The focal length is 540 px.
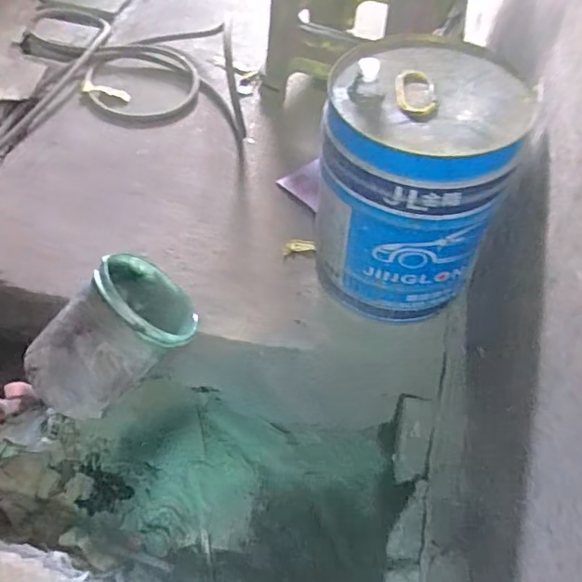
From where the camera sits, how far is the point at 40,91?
1.286m

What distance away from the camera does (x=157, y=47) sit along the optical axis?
4.551ft

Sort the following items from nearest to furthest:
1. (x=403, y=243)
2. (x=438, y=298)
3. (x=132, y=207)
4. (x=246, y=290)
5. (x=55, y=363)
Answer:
(x=55, y=363) → (x=403, y=243) → (x=438, y=298) → (x=246, y=290) → (x=132, y=207)

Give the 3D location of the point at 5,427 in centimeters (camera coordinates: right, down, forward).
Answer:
(-24.5, 11.7, 46.0)

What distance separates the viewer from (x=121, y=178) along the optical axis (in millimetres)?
1106

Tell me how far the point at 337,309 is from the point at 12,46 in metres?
1.122

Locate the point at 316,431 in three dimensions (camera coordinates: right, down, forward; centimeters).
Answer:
(4.8, 26.5, 101.0)

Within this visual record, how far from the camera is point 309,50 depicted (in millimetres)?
1144

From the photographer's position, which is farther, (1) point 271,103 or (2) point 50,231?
(1) point 271,103

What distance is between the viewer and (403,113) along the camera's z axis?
0.675 m

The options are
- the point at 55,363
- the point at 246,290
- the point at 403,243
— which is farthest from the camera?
the point at 246,290

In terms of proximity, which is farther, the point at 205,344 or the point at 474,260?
the point at 205,344

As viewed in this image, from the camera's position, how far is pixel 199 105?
4.039 ft

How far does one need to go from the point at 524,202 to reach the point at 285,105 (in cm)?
76.6

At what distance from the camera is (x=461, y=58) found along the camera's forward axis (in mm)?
745

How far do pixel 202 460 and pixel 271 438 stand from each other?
142 millimetres

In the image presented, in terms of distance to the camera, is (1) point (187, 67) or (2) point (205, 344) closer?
(2) point (205, 344)

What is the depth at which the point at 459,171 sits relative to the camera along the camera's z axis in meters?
0.628

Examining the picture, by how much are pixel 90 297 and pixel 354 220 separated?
1.394 feet

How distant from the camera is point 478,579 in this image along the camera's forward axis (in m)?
0.613

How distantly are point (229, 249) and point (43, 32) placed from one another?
93.6 cm

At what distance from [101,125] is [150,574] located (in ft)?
2.984

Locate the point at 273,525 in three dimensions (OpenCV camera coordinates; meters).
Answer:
(-0.029, 0.391, 0.893)
